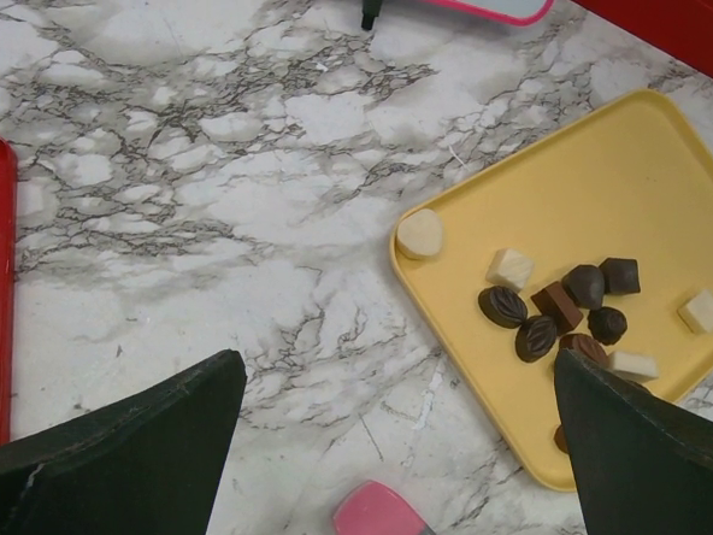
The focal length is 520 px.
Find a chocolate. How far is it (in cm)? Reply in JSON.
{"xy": [501, 304], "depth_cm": 35.8}
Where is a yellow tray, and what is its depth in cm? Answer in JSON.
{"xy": [618, 189], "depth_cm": 42.8}
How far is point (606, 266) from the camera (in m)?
0.39
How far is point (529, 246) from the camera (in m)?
0.39
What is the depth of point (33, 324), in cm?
29.3
